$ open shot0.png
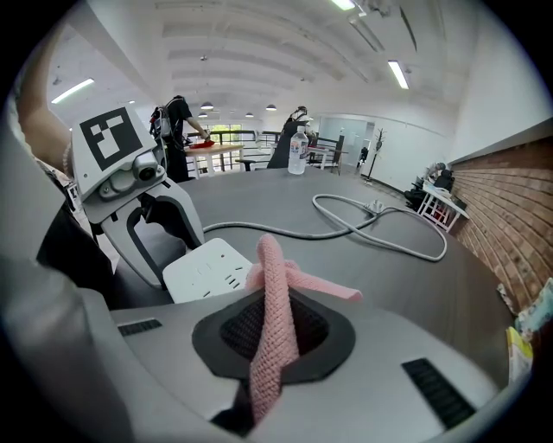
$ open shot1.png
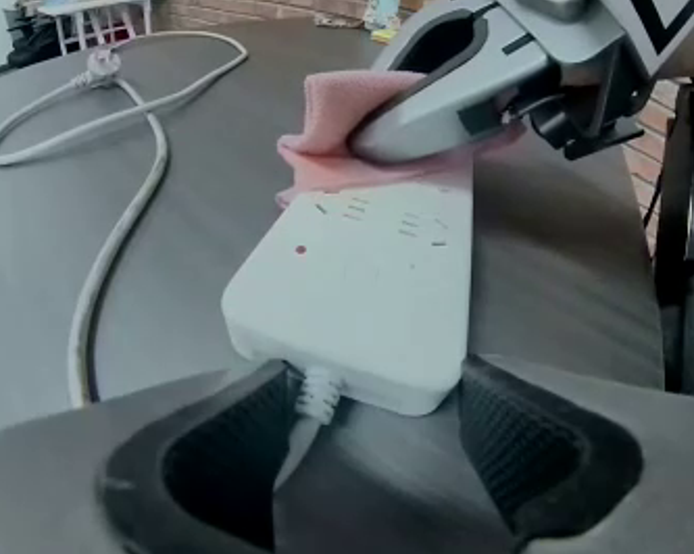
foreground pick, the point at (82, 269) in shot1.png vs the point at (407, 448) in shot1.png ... the point at (407, 448) in shot1.png
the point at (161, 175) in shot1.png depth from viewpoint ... 0.188 metres
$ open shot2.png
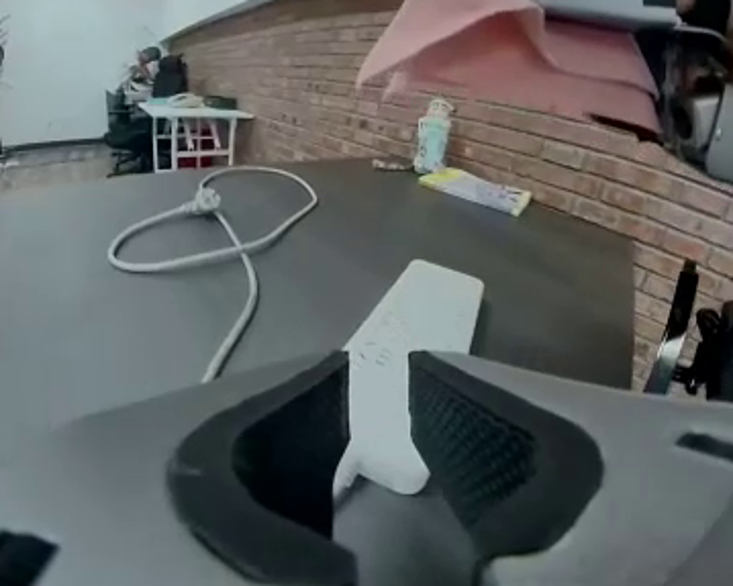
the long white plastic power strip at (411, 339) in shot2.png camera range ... 0.254 metres
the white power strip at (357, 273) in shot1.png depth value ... 0.118 metres
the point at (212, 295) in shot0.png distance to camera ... 0.102 metres
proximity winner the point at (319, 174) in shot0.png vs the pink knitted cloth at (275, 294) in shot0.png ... the pink knitted cloth at (275, 294) in shot0.png
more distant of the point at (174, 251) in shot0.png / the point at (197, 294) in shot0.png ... the point at (174, 251) in shot0.png
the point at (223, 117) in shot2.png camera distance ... 1.598 metres
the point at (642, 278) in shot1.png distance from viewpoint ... 0.172 metres
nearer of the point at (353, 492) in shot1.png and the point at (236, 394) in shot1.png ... the point at (236, 394) in shot1.png
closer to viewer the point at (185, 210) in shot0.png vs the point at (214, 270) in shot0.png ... the point at (214, 270) in shot0.png
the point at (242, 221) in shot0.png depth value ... 0.251 metres
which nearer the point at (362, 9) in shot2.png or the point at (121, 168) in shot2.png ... the point at (362, 9) in shot2.png
